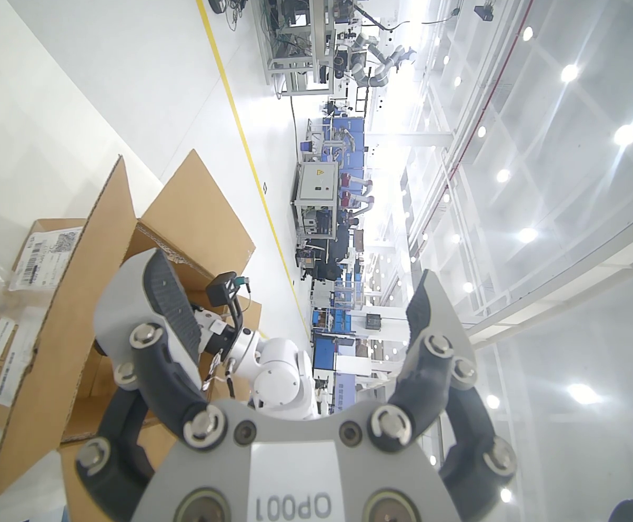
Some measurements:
1. i need the depth for point <243, 0>
[centimetres] Format: JSON
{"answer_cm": 209}
2. Find the distance between point <165, 122> and point <257, 287>. [centimetres] Format: JSON
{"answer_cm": 210}
3. Point <243, 0> to point <576, 203>, how far? [centimetres] Format: JSON
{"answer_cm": 488}
4. Tell me the distance from the viewpoint to point <188, 139>. [centimetres] Format: JSON
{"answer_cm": 164}
5. How far is point <188, 139> to point <282, 201>? [centimetres] Format: JSON
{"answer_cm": 259}
